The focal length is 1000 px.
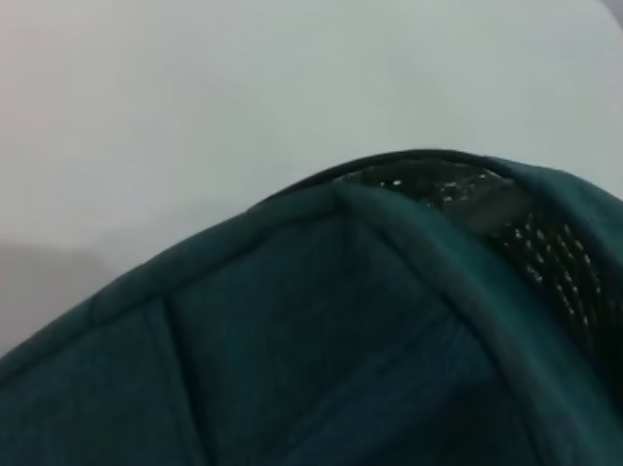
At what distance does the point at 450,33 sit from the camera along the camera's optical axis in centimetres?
64.2

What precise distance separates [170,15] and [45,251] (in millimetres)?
153

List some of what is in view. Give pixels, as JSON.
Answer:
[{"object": "bag", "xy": [396, 396]}]

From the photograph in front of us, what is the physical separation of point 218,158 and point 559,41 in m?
0.40

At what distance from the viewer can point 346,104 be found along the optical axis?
20.76 inches

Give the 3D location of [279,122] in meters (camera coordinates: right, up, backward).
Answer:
(-0.016, 0.053, -0.484)

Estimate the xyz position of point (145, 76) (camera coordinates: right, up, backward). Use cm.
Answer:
(-7.1, 6.8, -43.7)

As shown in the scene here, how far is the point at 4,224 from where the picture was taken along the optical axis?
35.6 centimetres

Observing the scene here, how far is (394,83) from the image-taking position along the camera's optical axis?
56.9 centimetres

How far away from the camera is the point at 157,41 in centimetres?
45.2

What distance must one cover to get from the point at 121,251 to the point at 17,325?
5.5 cm

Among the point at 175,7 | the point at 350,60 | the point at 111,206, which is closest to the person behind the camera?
the point at 111,206

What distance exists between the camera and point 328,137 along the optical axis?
50.4 cm

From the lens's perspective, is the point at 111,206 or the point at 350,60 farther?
the point at 350,60

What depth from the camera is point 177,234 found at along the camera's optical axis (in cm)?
40.6

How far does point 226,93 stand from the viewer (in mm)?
467

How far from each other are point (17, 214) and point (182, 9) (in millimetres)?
156
